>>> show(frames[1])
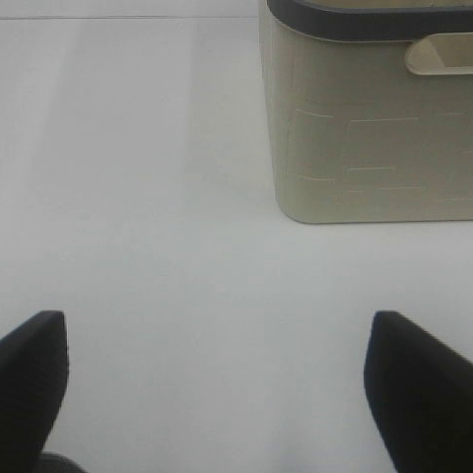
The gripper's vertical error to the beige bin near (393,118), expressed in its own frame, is 0.8 in up.
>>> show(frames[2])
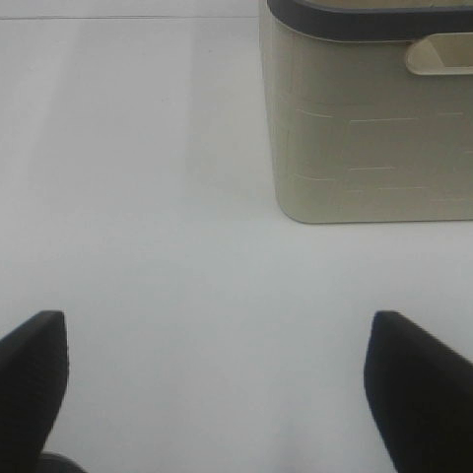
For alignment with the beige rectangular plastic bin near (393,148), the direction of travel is right.
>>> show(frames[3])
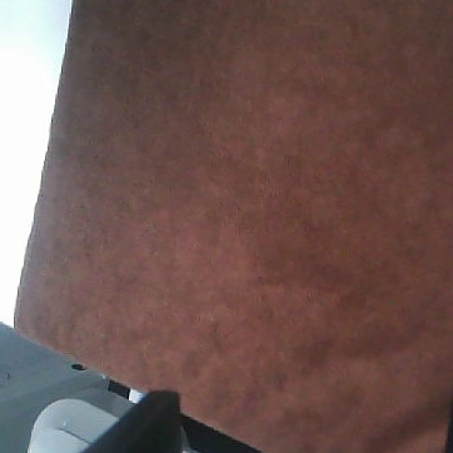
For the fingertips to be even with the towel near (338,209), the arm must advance 7.1 in.
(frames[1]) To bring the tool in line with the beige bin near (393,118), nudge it right.
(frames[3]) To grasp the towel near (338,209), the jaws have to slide right.
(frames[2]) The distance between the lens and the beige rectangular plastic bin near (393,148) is 13.0 in.
